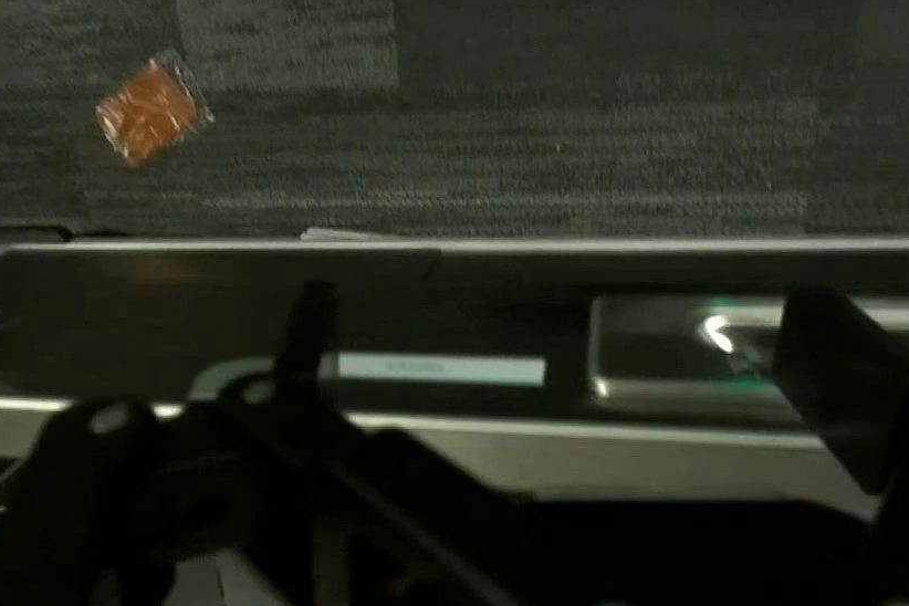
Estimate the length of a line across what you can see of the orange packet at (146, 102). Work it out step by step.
Actual size ≈ 11.7 cm
Opposite edges: (130, 76), (172, 145)
Size in pixels = √((172 − 130)² + (145 − 76)²) = 81 px
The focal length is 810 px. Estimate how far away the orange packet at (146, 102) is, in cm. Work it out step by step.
Depth = focal length × actual size / size in pixels = 810 × 11.7 / 81 = 117.0 cm
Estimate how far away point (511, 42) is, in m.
1.085
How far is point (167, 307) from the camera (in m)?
0.834
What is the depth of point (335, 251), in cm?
98.7
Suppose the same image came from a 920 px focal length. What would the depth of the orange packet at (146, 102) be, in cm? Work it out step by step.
Depth = focal length × actual size / size in pixels = 920 × 11.7 / 81 = 132.9 cm
